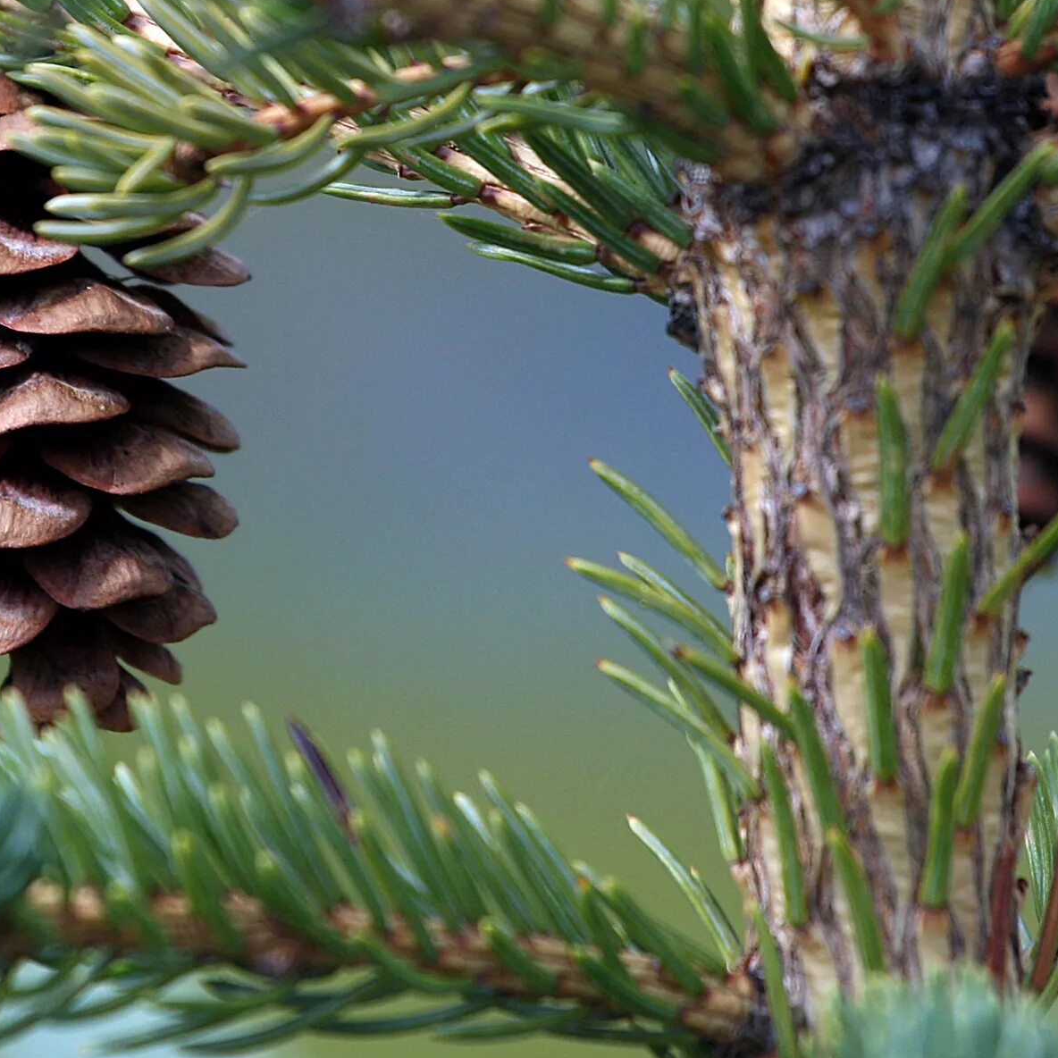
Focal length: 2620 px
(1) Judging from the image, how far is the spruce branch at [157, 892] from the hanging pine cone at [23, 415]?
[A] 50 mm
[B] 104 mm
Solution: A
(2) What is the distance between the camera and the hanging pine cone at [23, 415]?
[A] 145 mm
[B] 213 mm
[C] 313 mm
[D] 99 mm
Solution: B
